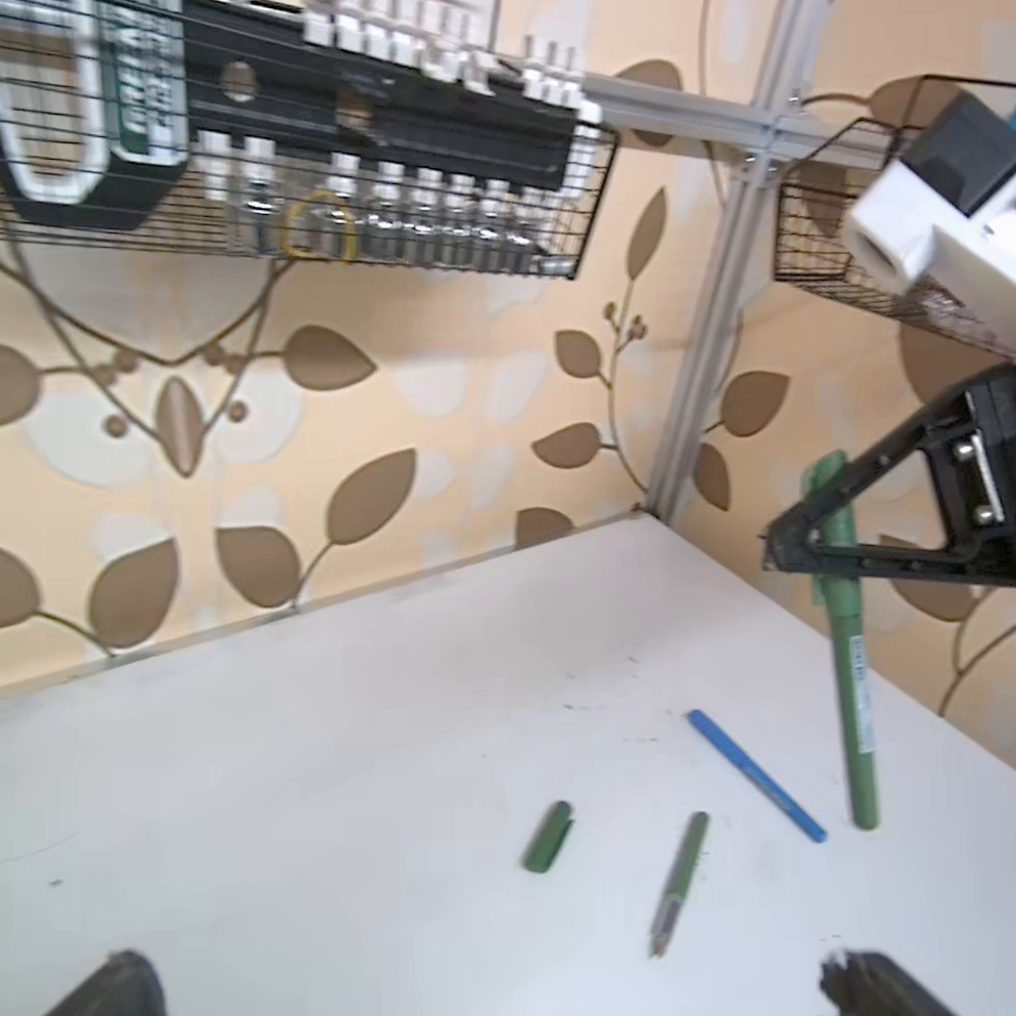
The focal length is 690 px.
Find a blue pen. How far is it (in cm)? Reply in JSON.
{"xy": [700, 720], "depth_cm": 59.7}
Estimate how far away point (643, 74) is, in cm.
60.8
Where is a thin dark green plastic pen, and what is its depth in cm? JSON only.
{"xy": [836, 592], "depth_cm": 26.1}
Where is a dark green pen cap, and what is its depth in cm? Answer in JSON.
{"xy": [542, 852], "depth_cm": 47.5}
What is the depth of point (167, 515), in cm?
56.2
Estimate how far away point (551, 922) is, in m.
0.444
